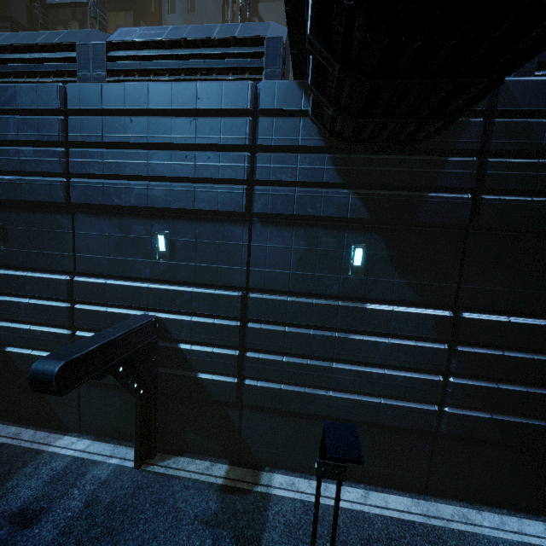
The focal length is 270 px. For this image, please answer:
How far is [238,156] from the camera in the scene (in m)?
7.82

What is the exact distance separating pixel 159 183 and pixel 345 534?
11.1 m

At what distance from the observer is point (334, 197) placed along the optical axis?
758 cm

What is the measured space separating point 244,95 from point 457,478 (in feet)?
42.2

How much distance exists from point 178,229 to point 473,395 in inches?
390

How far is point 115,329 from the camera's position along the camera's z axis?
7305 mm

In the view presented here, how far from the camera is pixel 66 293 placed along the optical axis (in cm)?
918

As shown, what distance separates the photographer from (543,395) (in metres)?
7.44

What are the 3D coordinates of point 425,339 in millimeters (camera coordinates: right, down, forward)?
(4412, 1940, 7910)

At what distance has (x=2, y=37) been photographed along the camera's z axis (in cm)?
926

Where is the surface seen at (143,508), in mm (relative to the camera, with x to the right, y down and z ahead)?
(-3591, 6531, 7586)

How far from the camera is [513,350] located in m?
7.59

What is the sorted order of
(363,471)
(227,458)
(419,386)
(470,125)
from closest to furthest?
(470,125) < (419,386) < (363,471) < (227,458)

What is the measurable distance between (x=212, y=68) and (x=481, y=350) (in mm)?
11199

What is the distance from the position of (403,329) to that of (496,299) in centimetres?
261

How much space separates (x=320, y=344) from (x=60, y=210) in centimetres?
949

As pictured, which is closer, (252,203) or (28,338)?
(252,203)

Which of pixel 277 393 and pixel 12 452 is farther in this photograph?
pixel 12 452

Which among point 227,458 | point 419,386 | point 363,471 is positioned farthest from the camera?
point 227,458

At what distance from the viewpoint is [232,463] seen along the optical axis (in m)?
9.24

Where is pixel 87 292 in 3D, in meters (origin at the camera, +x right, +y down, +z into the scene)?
(-6.16, 0.64, 9.06)

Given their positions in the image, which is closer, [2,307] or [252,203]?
[252,203]

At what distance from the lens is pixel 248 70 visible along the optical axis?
8039 millimetres
